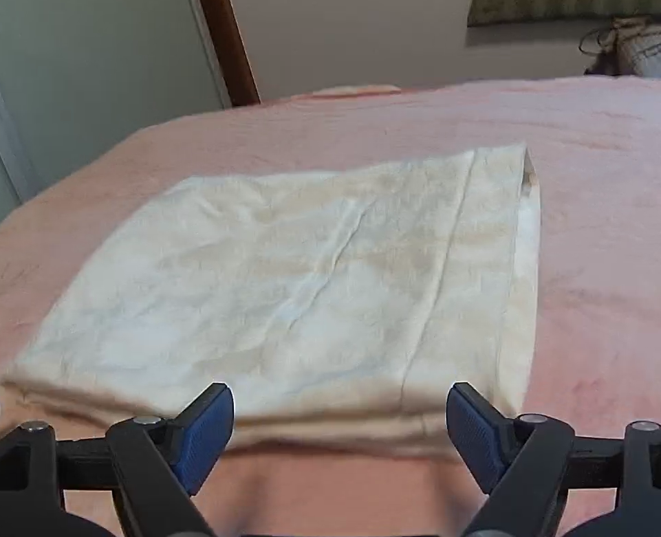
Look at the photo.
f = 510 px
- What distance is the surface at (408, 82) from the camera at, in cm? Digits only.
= 138.4
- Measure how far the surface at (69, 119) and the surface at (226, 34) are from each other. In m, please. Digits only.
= 0.648
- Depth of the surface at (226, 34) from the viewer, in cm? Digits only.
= 148.1
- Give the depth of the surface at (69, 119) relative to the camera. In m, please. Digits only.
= 1.045
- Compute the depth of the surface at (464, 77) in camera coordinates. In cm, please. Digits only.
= 130.1
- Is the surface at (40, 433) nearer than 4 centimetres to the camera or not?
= No.
